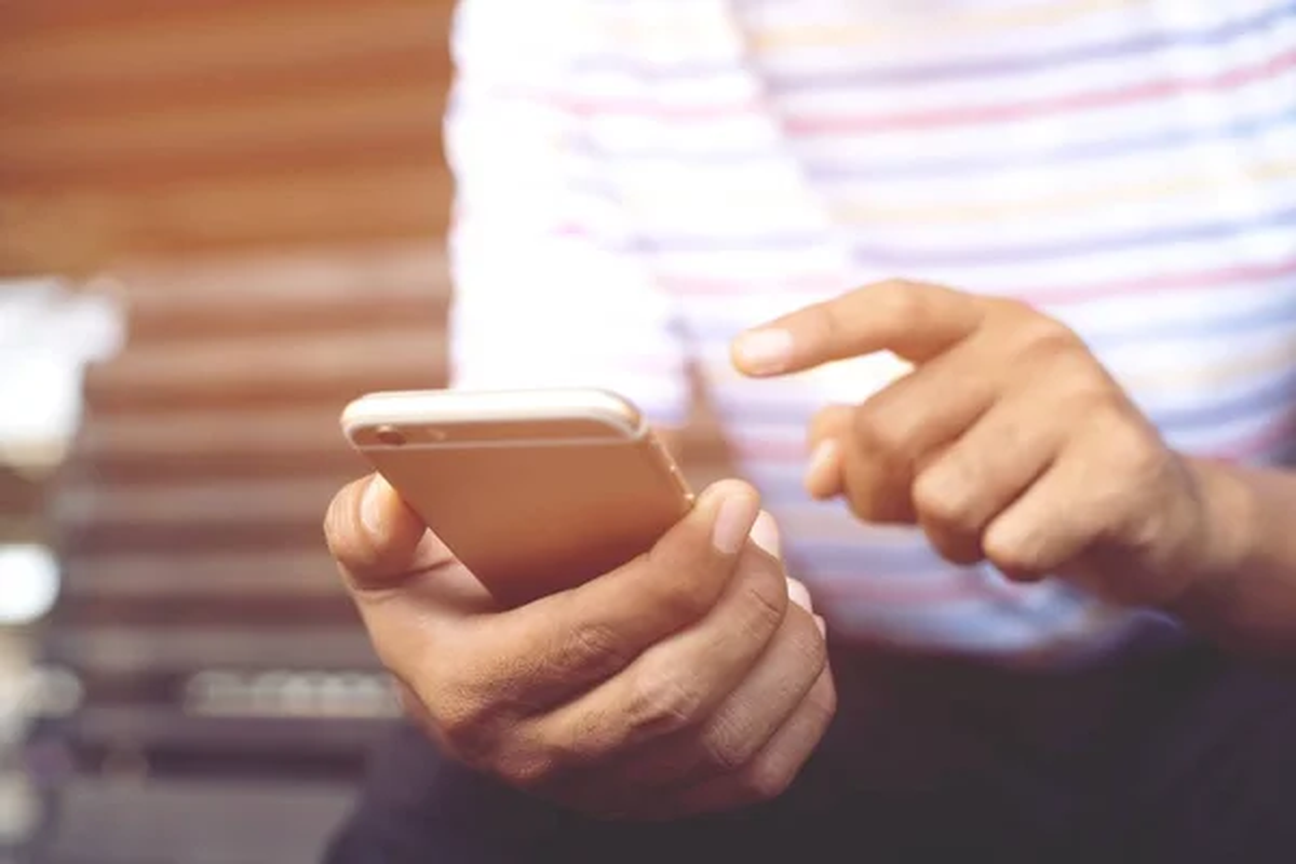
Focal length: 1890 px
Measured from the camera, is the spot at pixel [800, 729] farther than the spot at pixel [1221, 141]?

no

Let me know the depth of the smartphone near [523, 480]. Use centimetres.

39.5 cm

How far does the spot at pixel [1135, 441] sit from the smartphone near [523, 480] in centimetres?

15.0 cm

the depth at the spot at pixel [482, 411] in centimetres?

37.5 cm

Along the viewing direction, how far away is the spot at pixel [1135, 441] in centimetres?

44.7 cm

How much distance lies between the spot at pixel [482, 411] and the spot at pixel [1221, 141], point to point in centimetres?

29.9 cm

